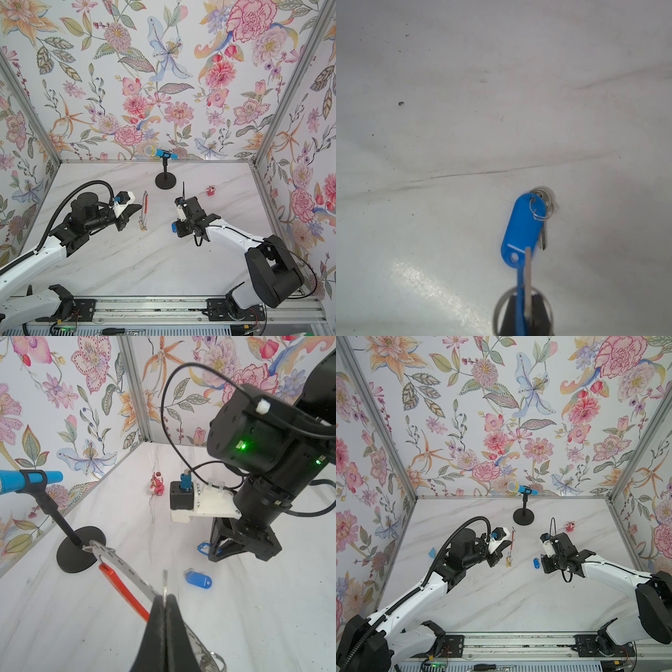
(1) Along the approach axis only, how far from the fingertips to the loose blue-tagged key at (521, 226)?
(1) 61 mm (2) 108 mm (3) 34 mm (4) 194 mm
Solution: 1
(2) How far should the hand move laterally to line up with the loose blue-tagged key at (521, 226)?
Solution: 1 mm right.
